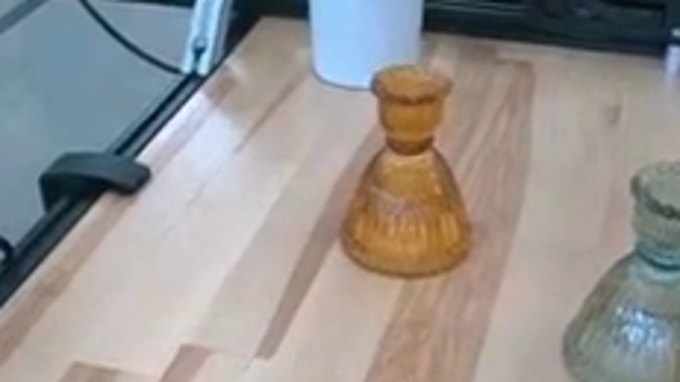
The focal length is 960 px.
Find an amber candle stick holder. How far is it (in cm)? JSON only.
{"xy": [404, 221], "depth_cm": 47.1}
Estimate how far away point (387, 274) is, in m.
0.476
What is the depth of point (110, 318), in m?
0.453
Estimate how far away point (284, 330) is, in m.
0.444
